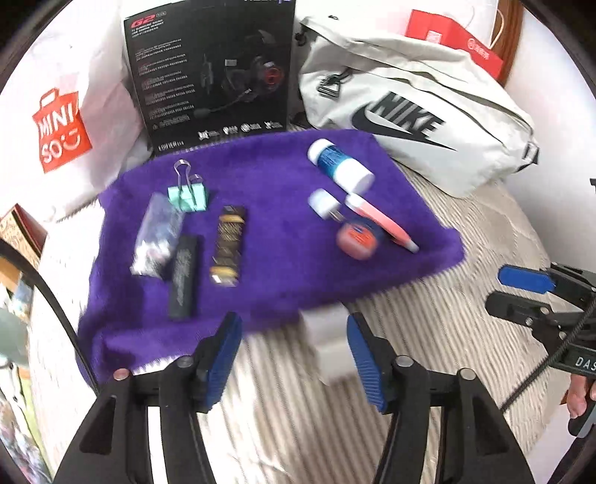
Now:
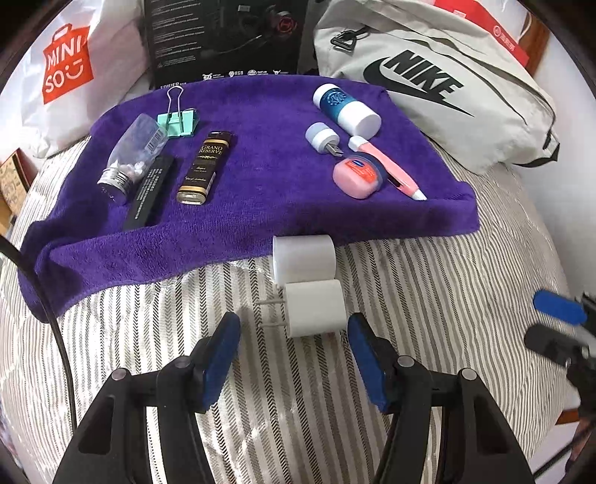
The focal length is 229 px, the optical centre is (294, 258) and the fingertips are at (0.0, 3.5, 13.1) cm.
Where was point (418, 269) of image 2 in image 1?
[413, 310]
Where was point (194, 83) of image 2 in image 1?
[195, 149]
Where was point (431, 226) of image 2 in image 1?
[422, 272]
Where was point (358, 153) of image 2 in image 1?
[357, 217]
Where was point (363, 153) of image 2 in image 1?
[361, 215]
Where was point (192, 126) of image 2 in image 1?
[205, 200]
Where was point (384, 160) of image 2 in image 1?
[380, 217]
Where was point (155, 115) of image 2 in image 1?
[166, 189]
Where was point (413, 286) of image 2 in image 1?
[410, 324]
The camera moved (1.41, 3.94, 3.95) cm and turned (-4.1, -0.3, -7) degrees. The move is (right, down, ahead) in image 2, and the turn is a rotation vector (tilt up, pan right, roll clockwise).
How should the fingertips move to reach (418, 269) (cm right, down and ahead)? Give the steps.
In image 1: (413, 310)
Lens distortion: too large to triangulate
Estimated depth ≈ 15.2 cm
Right of the camera ≈ 9.1 cm
Down from the camera ≈ 0.8 cm
Offset = (right, down, depth) − fingertips = (9.1, 0.8, 15.2) − (0.0, 3.5, 13.1) = (9.1, -2.7, 2.1) cm
Between the fingers? no
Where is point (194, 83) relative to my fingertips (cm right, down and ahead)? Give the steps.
In image 1: (195, 149)
Lens distortion: too large to triangulate
Estimated depth ≈ 18.3 cm
Right of the camera ≈ -11.2 cm
Down from the camera ≈ -19.7 cm
Offset = (right, down, depth) − fingertips = (-11.2, -19.7, 18.3) − (0.0, 3.5, 13.1) = (-11.2, -23.2, 5.2) cm
Between the fingers? no
